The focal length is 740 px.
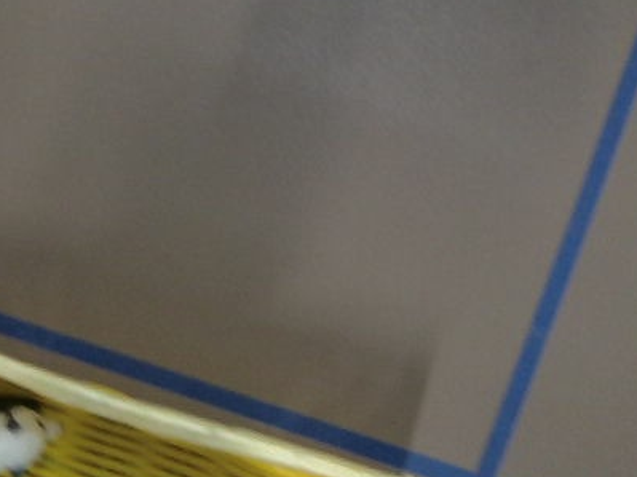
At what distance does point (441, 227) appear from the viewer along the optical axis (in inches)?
14.03

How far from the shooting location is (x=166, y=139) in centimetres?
34.7

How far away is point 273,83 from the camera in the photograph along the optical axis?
1.147 ft

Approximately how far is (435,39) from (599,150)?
0.097m

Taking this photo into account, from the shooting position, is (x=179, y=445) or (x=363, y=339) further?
(x=363, y=339)

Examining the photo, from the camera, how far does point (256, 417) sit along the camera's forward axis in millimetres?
353

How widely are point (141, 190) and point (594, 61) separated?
22.8cm

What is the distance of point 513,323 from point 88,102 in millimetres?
229

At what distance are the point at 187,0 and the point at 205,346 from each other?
16.5 cm

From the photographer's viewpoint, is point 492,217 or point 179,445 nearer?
point 179,445

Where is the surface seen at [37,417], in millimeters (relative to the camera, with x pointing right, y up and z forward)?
(-123, -78, 324)

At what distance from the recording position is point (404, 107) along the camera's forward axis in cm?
35.4

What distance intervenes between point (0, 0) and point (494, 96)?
0.239 metres

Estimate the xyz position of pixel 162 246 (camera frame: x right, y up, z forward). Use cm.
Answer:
(-7.4, -0.4, 34.7)

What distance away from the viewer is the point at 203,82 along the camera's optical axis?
1.139ft

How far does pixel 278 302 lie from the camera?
35.2cm

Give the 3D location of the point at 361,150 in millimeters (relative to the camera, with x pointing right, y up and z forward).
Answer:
(21, 42, 353)

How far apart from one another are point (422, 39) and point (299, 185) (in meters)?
0.093

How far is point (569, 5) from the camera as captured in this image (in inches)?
14.07

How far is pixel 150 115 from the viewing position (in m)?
0.346
